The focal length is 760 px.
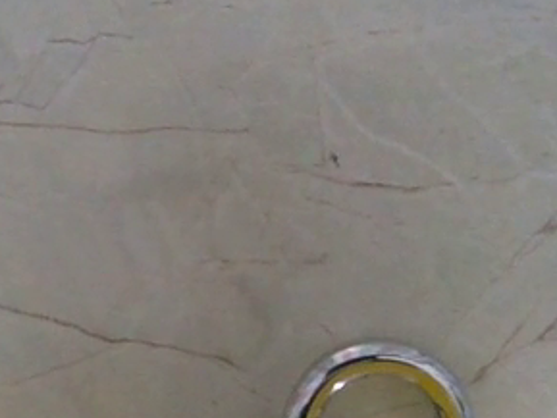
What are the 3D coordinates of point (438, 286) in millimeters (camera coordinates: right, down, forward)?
(18, 9, 89)

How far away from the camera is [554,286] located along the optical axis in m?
0.090

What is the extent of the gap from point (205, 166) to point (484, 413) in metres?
0.043

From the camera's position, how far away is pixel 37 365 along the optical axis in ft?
0.287

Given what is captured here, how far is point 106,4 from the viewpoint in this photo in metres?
0.086

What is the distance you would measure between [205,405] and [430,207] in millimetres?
35

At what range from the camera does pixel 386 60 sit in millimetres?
87

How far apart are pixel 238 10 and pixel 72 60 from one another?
19 millimetres

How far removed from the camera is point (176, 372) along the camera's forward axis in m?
0.088

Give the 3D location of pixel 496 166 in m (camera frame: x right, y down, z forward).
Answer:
(0.024, -0.004, 0.089)

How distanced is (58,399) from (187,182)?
3.1 centimetres

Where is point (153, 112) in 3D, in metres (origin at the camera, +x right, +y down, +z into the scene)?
(-0.014, -0.011, 0.086)

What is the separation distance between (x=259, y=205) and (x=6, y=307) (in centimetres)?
3.2

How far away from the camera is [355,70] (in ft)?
0.286

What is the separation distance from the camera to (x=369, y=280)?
8.9 cm

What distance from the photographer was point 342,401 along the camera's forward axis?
0.089 metres

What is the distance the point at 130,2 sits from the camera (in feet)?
0.281

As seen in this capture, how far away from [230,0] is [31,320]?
0.043 meters
